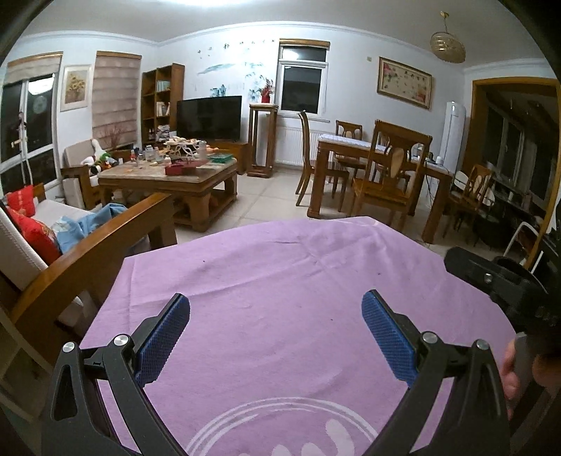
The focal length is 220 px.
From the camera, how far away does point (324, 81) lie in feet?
9.34

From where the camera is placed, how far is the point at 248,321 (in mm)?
213

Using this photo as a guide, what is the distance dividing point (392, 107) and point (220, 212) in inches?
126.64

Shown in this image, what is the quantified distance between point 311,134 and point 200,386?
11.869 feet

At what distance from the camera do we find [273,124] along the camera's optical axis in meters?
3.01

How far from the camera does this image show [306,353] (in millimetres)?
184

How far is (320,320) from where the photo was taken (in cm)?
22.0

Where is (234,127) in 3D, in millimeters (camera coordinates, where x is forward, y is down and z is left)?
(3092, -1705, 686)

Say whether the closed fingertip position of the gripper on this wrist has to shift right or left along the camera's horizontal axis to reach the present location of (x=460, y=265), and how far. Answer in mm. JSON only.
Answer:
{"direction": "right", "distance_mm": 117}

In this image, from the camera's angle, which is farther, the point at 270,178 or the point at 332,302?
the point at 270,178

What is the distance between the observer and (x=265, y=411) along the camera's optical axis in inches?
5.15

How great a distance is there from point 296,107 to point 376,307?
12.551ft

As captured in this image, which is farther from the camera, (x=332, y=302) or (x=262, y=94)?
(x=262, y=94)

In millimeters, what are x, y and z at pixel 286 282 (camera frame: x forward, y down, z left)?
(267, 59, -12)

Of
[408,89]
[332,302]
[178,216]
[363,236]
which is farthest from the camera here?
[408,89]

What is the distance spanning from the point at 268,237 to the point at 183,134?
12.653 ft

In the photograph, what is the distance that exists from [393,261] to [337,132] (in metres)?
3.21

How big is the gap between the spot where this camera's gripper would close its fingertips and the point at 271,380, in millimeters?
96

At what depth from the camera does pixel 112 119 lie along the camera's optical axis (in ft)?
8.52

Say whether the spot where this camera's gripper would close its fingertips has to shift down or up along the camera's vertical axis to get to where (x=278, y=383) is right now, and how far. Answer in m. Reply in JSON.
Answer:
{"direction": "down", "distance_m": 0.094}

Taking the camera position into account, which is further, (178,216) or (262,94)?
(262,94)

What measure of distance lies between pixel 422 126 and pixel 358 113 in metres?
1.19

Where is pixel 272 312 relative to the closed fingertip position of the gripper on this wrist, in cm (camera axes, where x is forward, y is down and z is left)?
(9.5, 5.0, 0.4)

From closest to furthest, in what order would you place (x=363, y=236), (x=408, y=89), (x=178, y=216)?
1. (x=363, y=236)
2. (x=178, y=216)
3. (x=408, y=89)

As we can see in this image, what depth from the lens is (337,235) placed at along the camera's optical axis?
37.2 centimetres

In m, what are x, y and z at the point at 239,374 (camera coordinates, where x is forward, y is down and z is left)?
(0.160, 0.123, 0.033)

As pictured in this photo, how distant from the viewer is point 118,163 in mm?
2354
